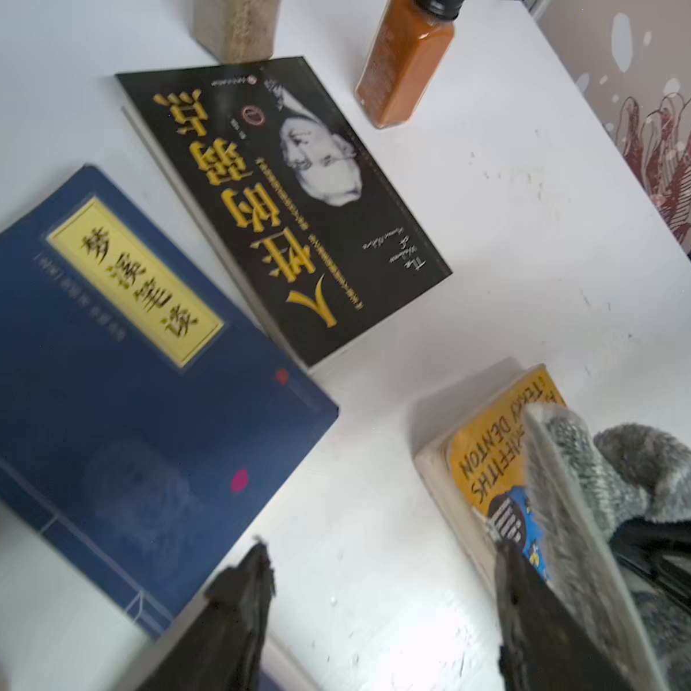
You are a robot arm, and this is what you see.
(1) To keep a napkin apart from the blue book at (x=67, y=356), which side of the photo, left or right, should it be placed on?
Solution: right
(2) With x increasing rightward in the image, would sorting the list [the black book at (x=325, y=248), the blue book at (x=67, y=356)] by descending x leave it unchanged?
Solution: yes
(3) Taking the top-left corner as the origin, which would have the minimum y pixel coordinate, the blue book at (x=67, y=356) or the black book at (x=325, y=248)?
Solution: the black book
